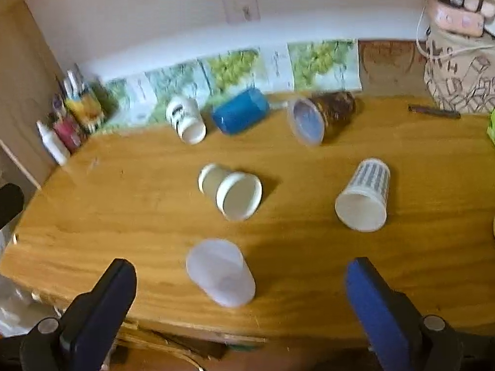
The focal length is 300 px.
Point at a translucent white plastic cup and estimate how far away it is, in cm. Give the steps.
Position in the image: (221, 278)
Edge pixels: (200, 288), (245, 258)
Size in pixels = √((245 - 200)² + (288 - 258)²) = 54 px
Actual size ≈ 5.8 cm
Distance = focal length · actual size / size in pixels = 300 · 5.8 / 54 = 32.2 cm
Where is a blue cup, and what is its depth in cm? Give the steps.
Position in the image: (240, 117)
Edge pixels: (216, 126), (265, 98)
Size in pixels = √((265 - 216)² + (126 - 98)²) = 56 px
Actual size ≈ 11.3 cm
Distance = focal length · actual size / size in pixels = 300 · 11.3 / 56 = 60.5 cm
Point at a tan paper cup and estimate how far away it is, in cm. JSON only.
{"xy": [230, 190], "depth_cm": 43.0}
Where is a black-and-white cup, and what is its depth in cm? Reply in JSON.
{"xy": [185, 119], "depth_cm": 59.2}
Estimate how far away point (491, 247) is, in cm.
31.4
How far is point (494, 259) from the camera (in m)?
0.30
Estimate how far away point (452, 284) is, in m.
0.31
